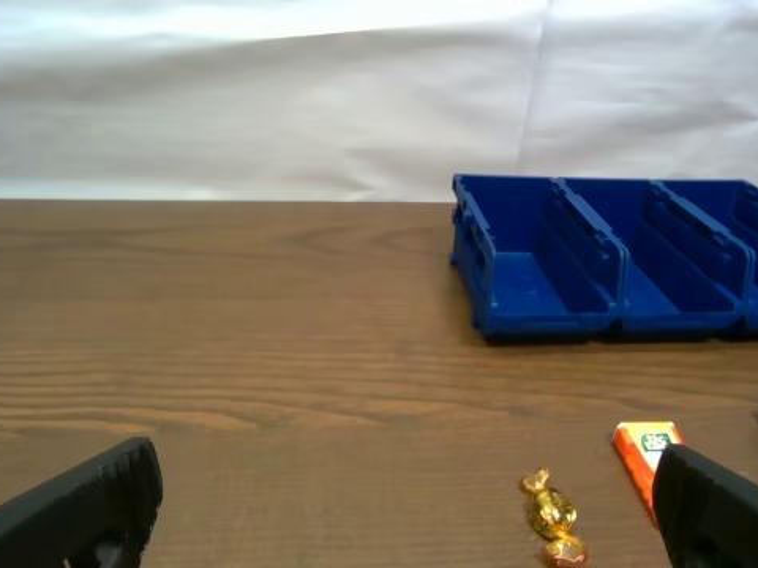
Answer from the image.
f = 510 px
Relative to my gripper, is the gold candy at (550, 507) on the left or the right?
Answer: right
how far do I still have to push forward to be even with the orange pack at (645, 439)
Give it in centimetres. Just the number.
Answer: 16.6
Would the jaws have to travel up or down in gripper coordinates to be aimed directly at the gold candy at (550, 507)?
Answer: down
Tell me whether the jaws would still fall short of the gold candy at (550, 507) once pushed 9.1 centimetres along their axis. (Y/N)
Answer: Y
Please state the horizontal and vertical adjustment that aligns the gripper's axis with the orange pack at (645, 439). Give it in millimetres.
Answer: right 144 and down 144
